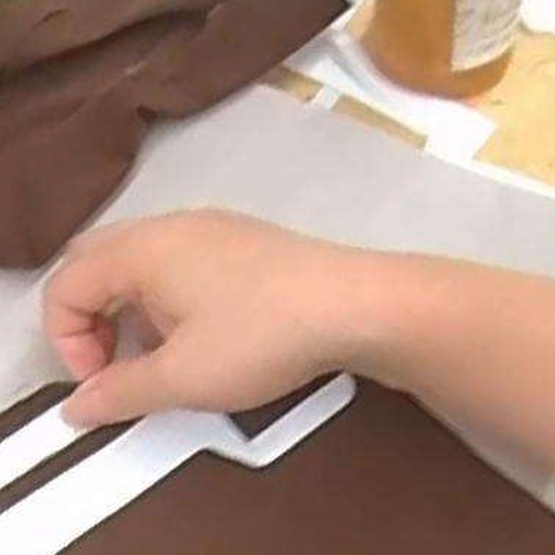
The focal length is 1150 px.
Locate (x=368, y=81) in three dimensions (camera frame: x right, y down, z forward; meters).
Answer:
(0.040, -0.087, 0.519)

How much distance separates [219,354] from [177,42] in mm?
177

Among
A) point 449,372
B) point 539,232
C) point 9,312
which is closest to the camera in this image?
point 449,372

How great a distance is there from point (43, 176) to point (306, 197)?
0.423 feet

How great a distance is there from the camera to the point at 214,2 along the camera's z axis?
19.71 inches

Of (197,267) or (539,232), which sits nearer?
(197,267)

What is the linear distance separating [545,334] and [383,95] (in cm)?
18.1

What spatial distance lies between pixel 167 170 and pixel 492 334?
0.224m

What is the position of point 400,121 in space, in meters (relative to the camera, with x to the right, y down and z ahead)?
(0.054, -0.068, 0.510)

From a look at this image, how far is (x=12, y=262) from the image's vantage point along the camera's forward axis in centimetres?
44.9

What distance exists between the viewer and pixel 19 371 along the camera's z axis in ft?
1.380

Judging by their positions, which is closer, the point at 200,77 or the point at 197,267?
the point at 197,267

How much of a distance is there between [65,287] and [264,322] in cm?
7.7

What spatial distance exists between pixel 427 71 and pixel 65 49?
6.28 inches

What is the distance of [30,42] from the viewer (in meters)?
0.497

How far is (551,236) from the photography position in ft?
1.605

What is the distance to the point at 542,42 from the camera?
0.547m

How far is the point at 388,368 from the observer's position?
381 millimetres

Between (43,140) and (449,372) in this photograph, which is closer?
(449,372)

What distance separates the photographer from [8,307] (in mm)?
436

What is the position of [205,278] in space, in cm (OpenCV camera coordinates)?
(-2.3, 0.0, 37.7)

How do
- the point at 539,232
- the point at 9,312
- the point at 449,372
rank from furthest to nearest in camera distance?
the point at 539,232 → the point at 9,312 → the point at 449,372

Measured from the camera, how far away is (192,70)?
1.620 feet
